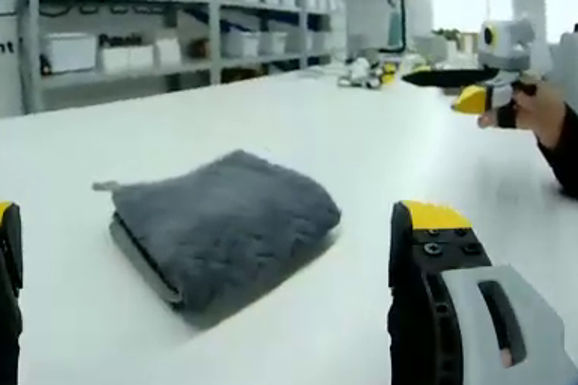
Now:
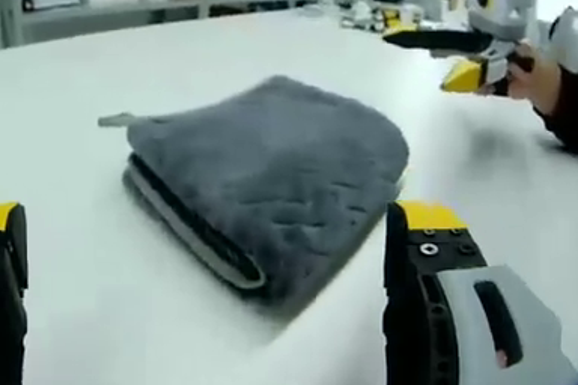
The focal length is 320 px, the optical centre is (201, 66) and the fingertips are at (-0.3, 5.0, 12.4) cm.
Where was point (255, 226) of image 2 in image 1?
[178, 260]
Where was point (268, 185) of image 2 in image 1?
[196, 234]
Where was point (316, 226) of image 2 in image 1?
[225, 263]
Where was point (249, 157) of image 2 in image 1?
[188, 214]
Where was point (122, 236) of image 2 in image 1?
[102, 270]
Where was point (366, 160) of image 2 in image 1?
[283, 218]
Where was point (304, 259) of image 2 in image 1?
[209, 285]
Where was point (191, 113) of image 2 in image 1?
[161, 182]
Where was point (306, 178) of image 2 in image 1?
[227, 229]
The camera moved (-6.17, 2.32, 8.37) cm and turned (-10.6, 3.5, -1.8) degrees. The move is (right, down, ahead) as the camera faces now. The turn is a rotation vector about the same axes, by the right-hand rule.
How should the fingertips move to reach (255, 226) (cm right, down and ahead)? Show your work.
Same point in image 1: (178, 260)
Lens distortion: too large to triangulate
Estimated depth ≈ 14.5 cm
Right of the camera ≈ 2.7 cm
Down from the camera ≈ 8.0 cm
Offset = (right, down, depth) - fingertips = (2.7, 8.0, 14.5) - (-0.3, 5.0, 12.4) = (3.0, 3.0, 2.1) cm
Would closing now pinch that exact spot? no
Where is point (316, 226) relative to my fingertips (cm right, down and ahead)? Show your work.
Same point in image 1: (225, 263)
Lens distortion: too large to triangulate
Estimated depth ≈ 14.7 cm
Right of the camera ≈ 6.1 cm
Down from the camera ≈ 8.5 cm
Offset = (right, down, depth) - fingertips = (6.1, 8.5, 14.7) - (-0.3, 5.0, 12.4) = (6.4, 3.5, 2.3) cm
Would closing now pinch that exact spot? no
